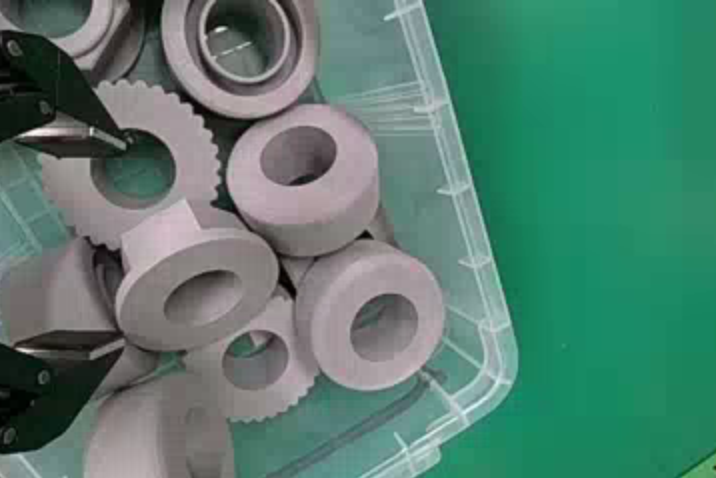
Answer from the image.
object width the flanged nut @ column 201, row 265: 8.6 centimetres
camera depth of the flanged nut @ column 201, row 265: 23.8 centimetres
